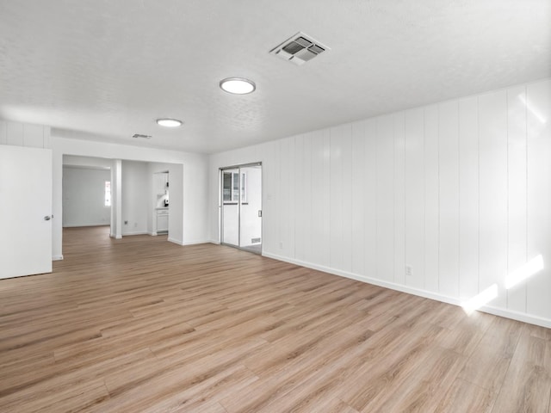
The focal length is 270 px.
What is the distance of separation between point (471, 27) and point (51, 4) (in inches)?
111

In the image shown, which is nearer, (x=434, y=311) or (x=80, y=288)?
(x=434, y=311)

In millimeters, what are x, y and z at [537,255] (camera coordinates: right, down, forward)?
(2714, 512, 2775)

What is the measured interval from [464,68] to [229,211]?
608cm

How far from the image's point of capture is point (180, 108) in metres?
3.69

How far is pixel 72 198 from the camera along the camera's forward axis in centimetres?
1129

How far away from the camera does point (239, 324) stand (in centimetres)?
276

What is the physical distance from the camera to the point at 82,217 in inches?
455

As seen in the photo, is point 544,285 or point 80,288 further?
point 80,288

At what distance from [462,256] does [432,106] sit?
1.94 m

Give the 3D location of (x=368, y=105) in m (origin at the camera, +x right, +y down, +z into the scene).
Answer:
(1.23, -1.34, 3.54)

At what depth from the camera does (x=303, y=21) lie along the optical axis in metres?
1.85

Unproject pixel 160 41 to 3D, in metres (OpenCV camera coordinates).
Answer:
(-0.90, -1.29, 2.09)

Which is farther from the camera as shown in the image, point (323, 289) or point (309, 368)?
point (323, 289)

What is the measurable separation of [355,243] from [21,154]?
5.57 meters

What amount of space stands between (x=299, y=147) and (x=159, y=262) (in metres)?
3.64

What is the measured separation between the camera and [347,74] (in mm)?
2658

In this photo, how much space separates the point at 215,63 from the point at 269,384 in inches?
104

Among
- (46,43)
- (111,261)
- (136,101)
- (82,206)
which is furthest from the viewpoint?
(82,206)

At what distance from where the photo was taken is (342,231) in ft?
14.9

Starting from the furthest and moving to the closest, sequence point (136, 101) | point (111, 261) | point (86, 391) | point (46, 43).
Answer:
1. point (111, 261)
2. point (136, 101)
3. point (46, 43)
4. point (86, 391)

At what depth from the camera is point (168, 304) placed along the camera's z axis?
3305 millimetres

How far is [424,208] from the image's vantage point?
141 inches
